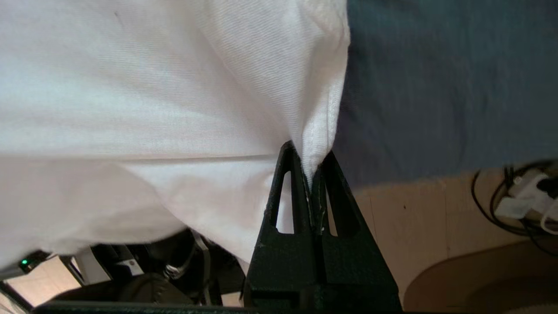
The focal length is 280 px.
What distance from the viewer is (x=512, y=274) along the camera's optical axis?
2.201 feet

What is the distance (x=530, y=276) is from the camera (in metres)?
0.661

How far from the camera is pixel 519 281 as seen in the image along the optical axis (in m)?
0.665

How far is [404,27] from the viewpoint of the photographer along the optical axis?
10.9 cm

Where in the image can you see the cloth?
(320, 134)

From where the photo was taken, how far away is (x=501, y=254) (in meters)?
0.696

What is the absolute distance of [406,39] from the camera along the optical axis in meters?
0.110

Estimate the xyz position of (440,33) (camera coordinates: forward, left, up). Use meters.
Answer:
(0.109, -0.063, 0.049)

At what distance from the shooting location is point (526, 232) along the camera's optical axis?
63.3 centimetres

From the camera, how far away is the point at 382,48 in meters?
0.114
